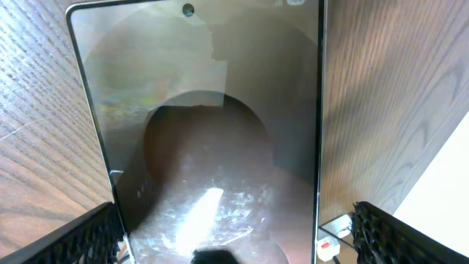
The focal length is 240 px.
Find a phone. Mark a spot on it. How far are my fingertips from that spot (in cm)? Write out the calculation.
Where the fingertips would meet: at (233, 216), depth ≈ 9.5 cm
Phone: at (201, 68), depth ≈ 7.0 cm
Ahead = object depth - fingertip depth = 7.0 - 9.5 = -2.5 cm
Right of the fingertips ≈ -0.9 cm
Down from the fingertips ≈ -5.2 cm
Straight-line distance = sqrt(ahead^2 + right^2 + down^2) = sqrt((-2.5)^2 + (-0.9)^2 + (-5.2)^2) = 5.8 cm
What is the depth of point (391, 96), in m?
0.27
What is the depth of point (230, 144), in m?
0.08
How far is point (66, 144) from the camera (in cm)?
16.2
